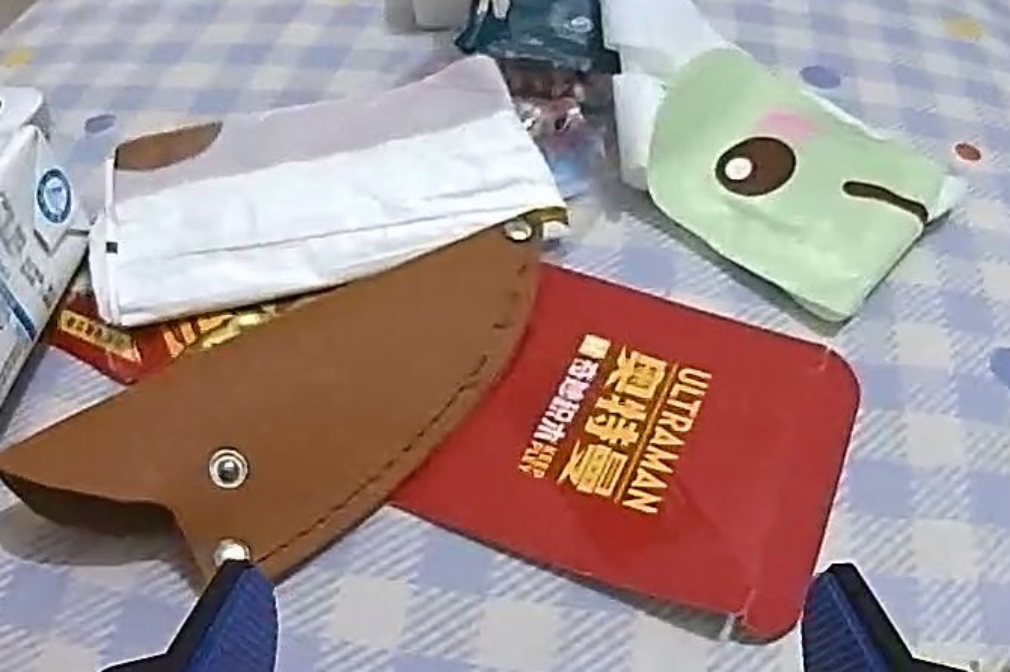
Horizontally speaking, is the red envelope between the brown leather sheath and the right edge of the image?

yes

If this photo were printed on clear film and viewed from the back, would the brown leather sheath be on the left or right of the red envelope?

right

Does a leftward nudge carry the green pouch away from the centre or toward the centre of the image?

toward the centre

